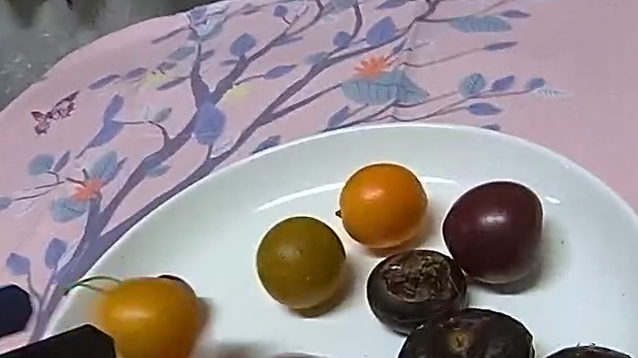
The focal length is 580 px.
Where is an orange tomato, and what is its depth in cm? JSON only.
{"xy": [383, 202], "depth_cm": 24.1}
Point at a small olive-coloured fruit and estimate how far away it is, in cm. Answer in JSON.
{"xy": [299, 257], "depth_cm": 23.1}
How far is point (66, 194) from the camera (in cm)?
41.1
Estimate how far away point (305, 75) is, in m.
0.420
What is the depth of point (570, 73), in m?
0.333
